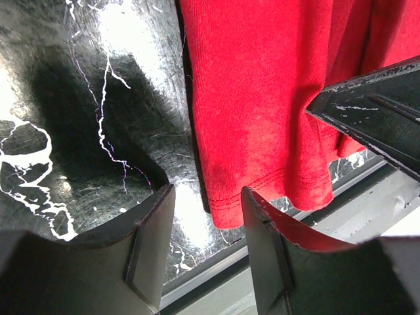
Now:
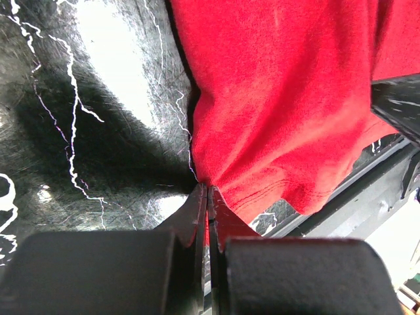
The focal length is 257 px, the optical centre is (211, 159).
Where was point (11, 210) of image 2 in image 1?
[47, 164]
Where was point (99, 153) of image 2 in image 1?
[125, 118]
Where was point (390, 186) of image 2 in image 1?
[407, 181]
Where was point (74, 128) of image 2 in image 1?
[104, 92]
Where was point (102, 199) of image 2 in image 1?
[125, 162]
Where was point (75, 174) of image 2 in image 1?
[103, 136]
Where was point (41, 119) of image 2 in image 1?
[77, 81]
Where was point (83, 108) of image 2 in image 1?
[112, 74]
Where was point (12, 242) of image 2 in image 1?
[46, 194]
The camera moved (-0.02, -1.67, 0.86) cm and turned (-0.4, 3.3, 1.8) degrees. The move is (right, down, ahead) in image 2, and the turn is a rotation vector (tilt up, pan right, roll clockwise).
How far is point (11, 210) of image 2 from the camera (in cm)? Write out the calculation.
Same point in image 1: (47, 164)
Lens distortion: small
Corrected for the turn = (47, 164) rotated by (0.4, -3.3, -1.8) degrees = (26, 168)
Parallax in y = 168 − 210 = -42 px
Pixels from centre = 168 − 159 = 9 px
Depth = (focal length × move down − pixels from centre × move ahead) ÷ parallax = (257 × (-1.67) − 9 × 0.86) ÷ (-42) = (-429.19 − 7.74) ÷ (-42) = -436.93 ÷ (-42) = 10.4 cm
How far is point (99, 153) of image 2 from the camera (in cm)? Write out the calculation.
Same point in image 1: (125, 118)
Lens distortion: small
Corrected for the turn = (125, 118) rotated by (0.4, -3.3, -1.8) degrees = (107, 118)
Parallax in y = 118 − 153 = -35 px
Pixels from centre = 118 − 159 = -41 px
Depth = (focal length × move down − pixels from centre × move ahead) ÷ parallax = (257 × (-1.67) − (-41) × 0.86) ÷ (-35) = (-429.19 − (-35.26)) ÷ (-35) = -393.93 ÷ (-35) = 11.3 cm
